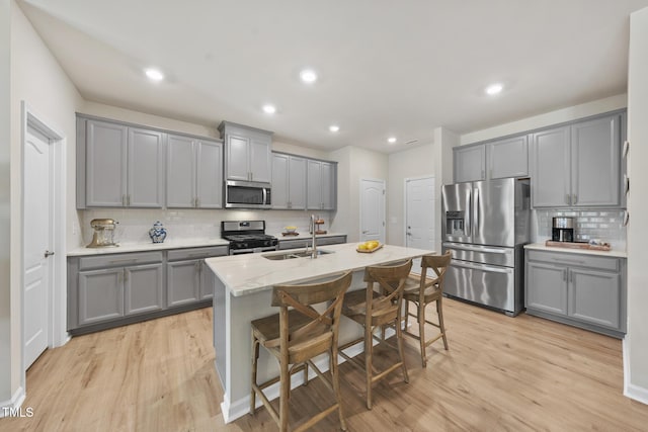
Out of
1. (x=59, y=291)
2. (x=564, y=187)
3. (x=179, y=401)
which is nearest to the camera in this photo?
(x=179, y=401)

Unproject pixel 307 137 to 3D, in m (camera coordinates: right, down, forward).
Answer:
(-0.30, -1.44, 4.55)

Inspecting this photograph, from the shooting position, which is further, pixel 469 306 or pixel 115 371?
pixel 469 306

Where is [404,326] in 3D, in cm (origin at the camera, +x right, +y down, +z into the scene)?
(89, 122, 277)

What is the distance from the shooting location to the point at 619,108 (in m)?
2.79

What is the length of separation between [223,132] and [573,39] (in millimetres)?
4006

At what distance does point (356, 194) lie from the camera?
5102 mm

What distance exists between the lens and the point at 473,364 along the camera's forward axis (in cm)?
217

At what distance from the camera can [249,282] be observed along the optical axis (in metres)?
1.44

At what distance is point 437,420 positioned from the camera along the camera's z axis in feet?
5.20

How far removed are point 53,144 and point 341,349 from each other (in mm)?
3335

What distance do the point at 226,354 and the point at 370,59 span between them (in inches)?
104

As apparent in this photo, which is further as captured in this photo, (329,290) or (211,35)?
(211,35)

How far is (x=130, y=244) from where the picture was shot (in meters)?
3.35

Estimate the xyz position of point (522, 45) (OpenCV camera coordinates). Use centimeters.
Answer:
(165, -142, 207)

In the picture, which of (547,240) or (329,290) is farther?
(547,240)

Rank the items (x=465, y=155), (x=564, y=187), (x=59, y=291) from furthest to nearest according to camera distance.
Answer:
(x=465, y=155)
(x=564, y=187)
(x=59, y=291)

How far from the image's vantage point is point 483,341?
257 cm

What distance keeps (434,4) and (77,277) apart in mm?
4003

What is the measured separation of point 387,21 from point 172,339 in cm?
348

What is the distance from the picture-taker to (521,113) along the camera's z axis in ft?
11.3

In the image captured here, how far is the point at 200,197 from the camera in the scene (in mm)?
3635

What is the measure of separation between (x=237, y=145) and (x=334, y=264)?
2836 mm
